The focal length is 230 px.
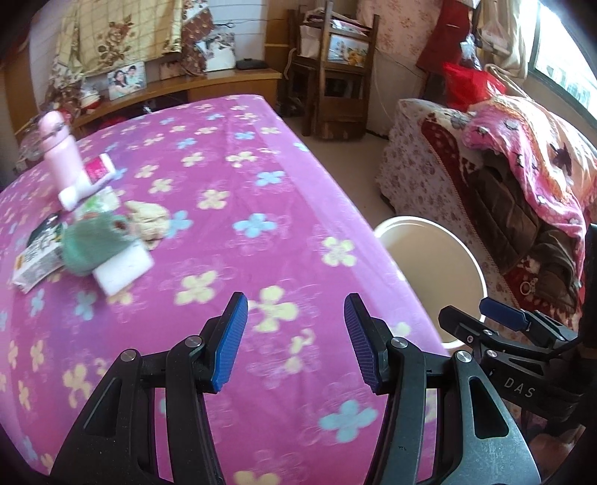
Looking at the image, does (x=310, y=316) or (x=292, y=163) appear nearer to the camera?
(x=310, y=316)

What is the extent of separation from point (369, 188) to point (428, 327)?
0.963m

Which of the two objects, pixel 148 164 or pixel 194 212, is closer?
pixel 194 212

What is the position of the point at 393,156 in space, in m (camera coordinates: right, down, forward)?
(0.401, -0.362, 0.838)

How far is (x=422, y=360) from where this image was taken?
64mm

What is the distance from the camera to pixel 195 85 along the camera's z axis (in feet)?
3.173

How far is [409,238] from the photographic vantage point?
0.441 metres

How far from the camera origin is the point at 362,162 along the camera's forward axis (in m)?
1.214

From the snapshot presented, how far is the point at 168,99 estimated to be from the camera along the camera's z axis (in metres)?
0.998

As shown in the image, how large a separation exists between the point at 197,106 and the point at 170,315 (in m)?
0.575

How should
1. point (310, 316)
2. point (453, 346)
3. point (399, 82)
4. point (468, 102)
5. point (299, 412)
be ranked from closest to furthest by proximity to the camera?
point (299, 412) < point (310, 316) < point (453, 346) < point (468, 102) < point (399, 82)

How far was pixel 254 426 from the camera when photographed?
12.9cm

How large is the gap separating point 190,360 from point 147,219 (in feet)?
0.597

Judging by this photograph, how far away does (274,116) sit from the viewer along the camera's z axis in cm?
46.5

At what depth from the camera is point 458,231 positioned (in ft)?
1.934

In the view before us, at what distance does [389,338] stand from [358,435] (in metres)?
0.122

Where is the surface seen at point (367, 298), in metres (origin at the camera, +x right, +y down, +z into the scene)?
(0.069, 0.052, 0.207)

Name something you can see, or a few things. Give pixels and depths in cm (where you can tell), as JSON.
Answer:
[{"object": "scrunched beige tissue", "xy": [147, 220], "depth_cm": 19.4}, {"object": "red label", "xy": [97, 168]}, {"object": "printed paper box", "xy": [35, 267]}, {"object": "flat white block", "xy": [123, 270], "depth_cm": 16.3}, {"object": "crumpled green wrapper", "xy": [95, 243]}, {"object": "smooth pink bottle", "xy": [60, 149]}]
